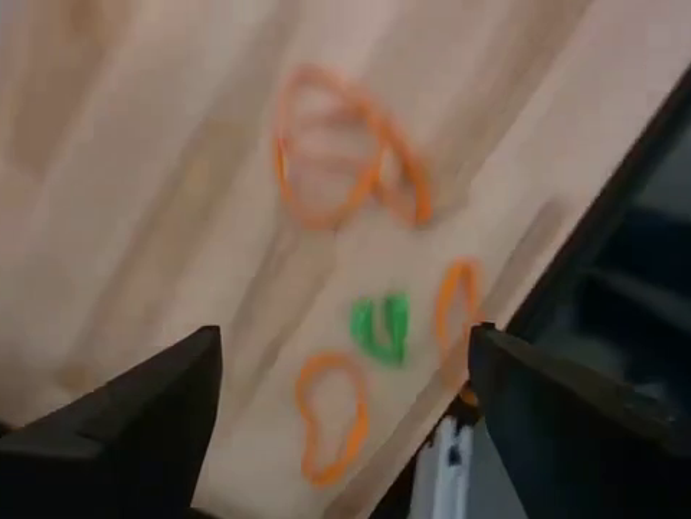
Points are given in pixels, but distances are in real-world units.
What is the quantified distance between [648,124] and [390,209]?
0.14 meters

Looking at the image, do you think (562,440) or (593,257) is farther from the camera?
(593,257)

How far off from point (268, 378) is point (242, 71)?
0.15m

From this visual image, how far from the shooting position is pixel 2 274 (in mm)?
195

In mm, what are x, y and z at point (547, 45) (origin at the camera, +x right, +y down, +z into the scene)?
(95, -102, 230)

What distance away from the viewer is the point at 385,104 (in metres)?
0.22

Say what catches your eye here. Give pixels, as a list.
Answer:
- green rubber band (390,323)

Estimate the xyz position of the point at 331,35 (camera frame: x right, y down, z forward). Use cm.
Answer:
(-0.6, -9.9, 20.6)

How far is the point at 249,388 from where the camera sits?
0.767 ft

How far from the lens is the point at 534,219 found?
0.817ft

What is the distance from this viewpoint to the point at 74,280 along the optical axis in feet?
0.66

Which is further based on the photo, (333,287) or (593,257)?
(593,257)

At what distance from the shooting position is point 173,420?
7.5 cm

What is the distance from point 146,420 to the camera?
0.212 feet

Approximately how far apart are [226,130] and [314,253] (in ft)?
0.23

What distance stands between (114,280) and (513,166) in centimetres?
20.1

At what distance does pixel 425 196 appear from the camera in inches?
9.16

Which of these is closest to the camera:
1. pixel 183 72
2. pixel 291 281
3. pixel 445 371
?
pixel 183 72
